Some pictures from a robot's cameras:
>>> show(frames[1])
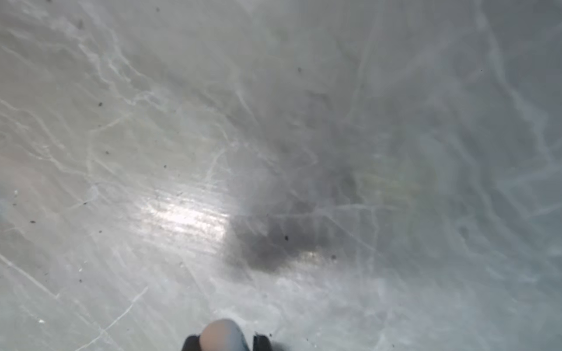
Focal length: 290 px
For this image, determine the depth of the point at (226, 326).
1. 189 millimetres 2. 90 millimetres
2.

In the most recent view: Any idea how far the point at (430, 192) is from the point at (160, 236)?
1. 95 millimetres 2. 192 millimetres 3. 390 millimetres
1.

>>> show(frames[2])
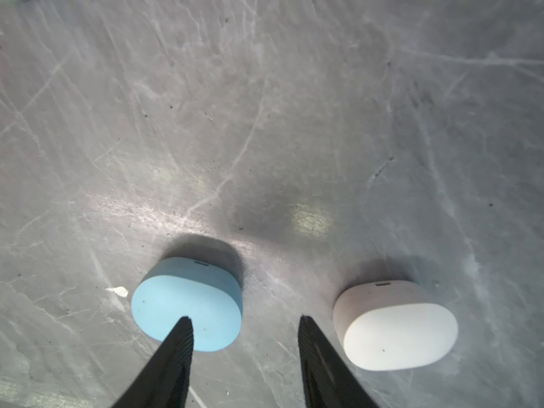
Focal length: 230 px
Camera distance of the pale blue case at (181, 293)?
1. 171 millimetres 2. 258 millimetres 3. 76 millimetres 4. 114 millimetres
4.

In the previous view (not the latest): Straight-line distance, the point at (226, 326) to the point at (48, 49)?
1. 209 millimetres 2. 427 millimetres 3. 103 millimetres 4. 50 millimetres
3.

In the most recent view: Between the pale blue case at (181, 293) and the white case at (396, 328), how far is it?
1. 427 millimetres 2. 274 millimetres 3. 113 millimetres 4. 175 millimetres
3.

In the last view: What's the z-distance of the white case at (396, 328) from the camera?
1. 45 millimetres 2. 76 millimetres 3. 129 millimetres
3.

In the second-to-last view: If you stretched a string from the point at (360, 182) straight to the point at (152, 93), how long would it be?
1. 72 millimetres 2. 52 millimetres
1.

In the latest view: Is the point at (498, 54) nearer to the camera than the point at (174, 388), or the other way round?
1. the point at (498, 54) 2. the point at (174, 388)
2.

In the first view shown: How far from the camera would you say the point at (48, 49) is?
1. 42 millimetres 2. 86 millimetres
2.

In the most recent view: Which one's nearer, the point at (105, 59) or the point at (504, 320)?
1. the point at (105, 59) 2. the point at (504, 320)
1.

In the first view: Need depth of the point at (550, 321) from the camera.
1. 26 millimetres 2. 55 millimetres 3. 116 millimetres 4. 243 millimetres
3.

